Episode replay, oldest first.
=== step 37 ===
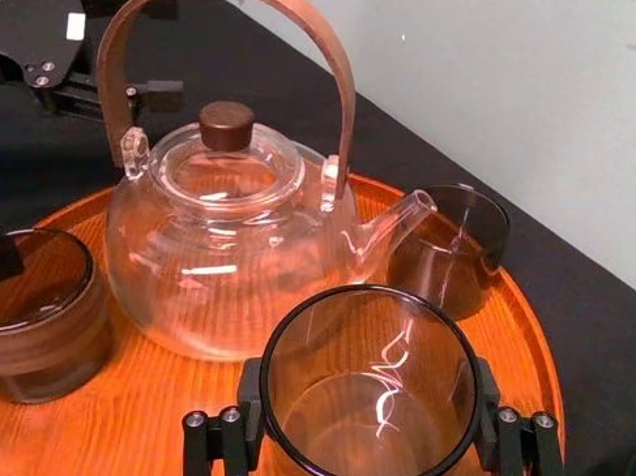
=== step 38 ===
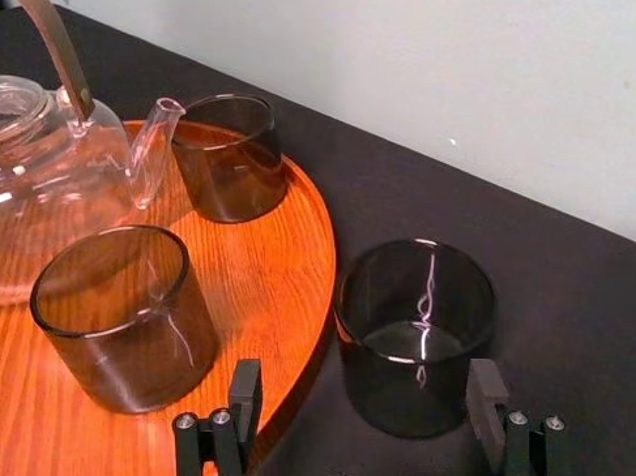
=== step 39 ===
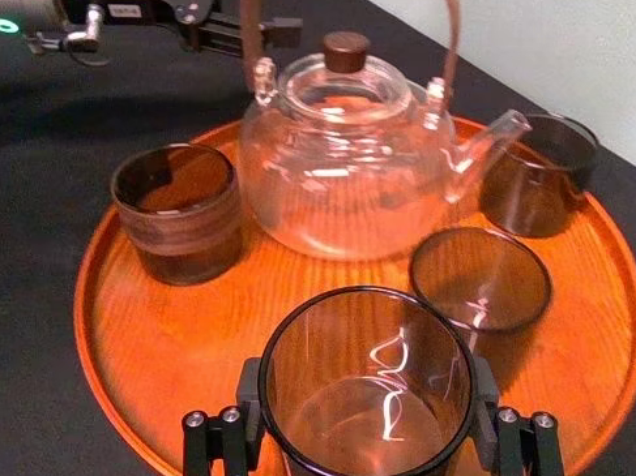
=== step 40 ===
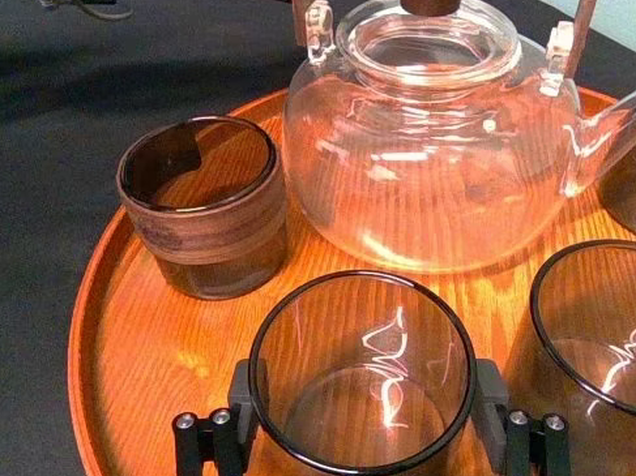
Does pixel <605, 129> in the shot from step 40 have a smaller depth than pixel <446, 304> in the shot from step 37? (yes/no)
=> Yes.
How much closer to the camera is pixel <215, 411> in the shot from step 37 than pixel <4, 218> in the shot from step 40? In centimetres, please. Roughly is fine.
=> 4 centimetres.
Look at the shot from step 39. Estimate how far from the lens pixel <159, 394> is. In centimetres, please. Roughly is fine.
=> 26 centimetres.
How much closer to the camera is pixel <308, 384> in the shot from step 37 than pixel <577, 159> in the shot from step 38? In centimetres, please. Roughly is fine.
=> 12 centimetres.
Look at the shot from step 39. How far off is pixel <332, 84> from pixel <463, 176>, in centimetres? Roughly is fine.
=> 10 centimetres.
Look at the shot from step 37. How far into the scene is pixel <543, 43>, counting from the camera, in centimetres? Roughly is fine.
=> 36 centimetres.
